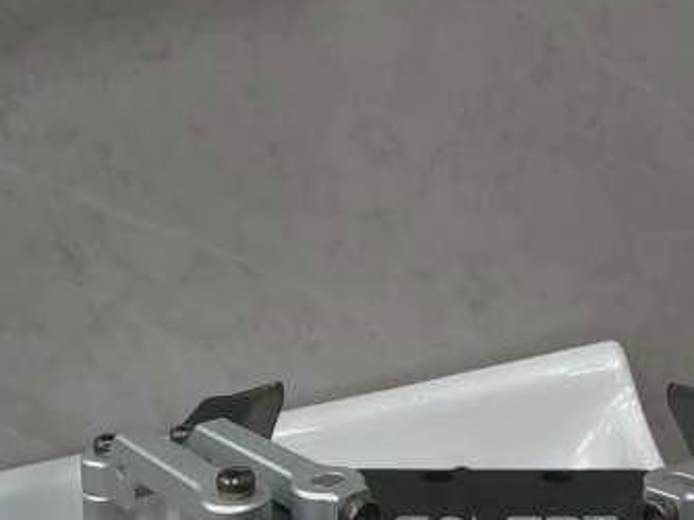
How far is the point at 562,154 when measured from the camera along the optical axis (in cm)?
44.2

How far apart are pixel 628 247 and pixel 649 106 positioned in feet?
0.283

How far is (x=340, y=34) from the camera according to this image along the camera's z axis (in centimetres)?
41.9

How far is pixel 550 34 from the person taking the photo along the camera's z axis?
0.415m

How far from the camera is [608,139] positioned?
438 millimetres

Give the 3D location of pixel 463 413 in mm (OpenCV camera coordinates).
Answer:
(69, 91, 481)

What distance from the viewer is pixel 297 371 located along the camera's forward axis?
1.654 feet

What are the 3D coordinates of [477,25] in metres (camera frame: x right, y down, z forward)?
(0.069, -0.123, 0.415)

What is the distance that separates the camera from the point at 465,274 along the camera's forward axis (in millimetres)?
475

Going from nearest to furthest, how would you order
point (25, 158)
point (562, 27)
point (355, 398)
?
point (562, 27) → point (25, 158) → point (355, 398)

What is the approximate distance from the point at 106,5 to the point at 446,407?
0.956 ft

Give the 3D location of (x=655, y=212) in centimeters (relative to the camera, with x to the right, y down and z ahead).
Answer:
(18.0, -2.8, 45.5)

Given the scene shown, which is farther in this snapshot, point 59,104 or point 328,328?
point 328,328

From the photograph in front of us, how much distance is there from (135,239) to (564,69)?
25.7cm

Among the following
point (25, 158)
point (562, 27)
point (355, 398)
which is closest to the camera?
point (562, 27)

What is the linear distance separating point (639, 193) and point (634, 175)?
12 millimetres

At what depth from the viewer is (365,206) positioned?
0.459 metres

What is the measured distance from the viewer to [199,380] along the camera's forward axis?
508mm

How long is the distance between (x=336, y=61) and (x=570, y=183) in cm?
14.9

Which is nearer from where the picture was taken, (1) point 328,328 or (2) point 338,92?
(2) point 338,92

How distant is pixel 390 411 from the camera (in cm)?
49.0

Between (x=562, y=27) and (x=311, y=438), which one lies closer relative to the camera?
(x=562, y=27)

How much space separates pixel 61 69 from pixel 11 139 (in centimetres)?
4.9
